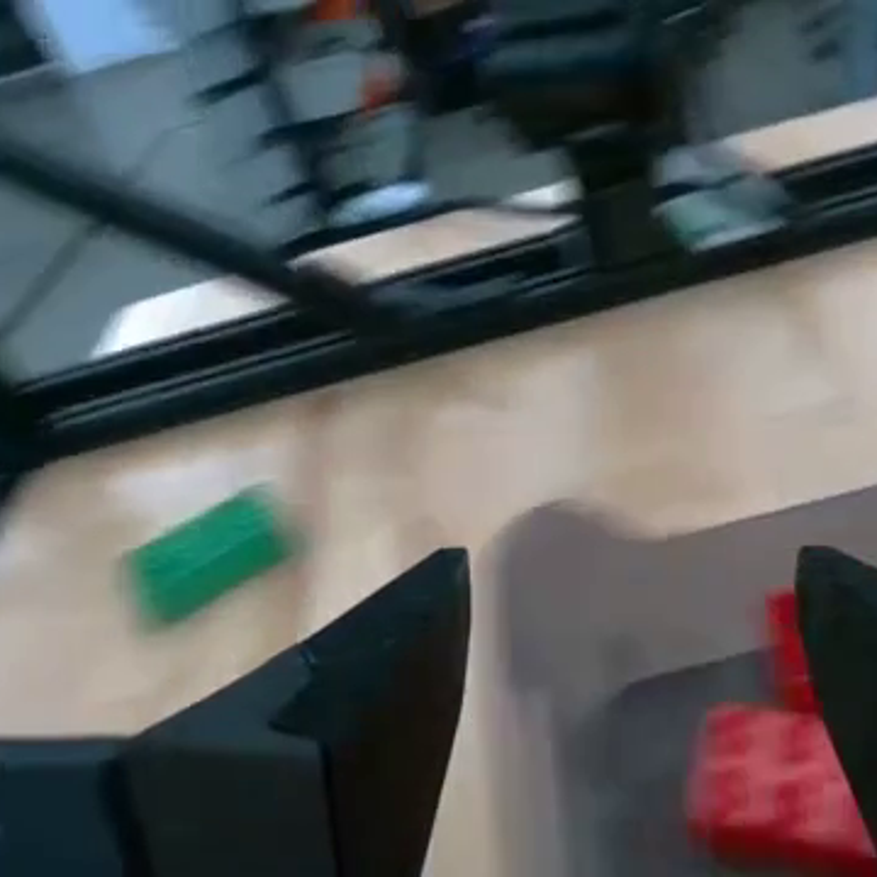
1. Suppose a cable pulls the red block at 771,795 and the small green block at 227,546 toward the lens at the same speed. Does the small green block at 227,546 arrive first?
No
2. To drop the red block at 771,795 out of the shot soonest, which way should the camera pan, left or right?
Left
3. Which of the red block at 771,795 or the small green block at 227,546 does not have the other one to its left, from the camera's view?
The small green block
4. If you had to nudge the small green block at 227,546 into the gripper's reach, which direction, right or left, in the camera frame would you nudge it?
Right
